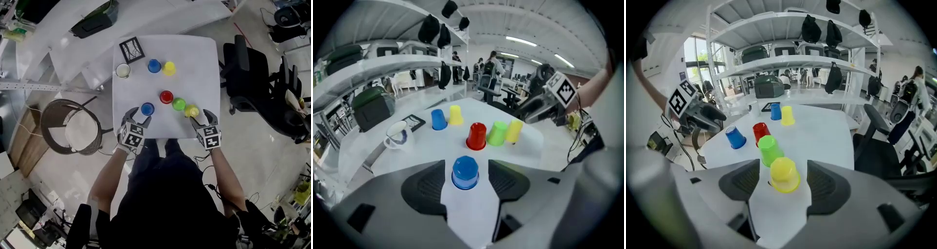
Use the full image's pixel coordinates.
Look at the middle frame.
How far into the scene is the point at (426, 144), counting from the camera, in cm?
24.9 cm
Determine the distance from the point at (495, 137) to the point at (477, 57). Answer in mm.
5114 mm
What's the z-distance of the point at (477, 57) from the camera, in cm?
338.7 cm
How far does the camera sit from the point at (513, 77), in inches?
170.6 in
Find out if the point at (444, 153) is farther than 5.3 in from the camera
Yes
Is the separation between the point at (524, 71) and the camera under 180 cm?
No
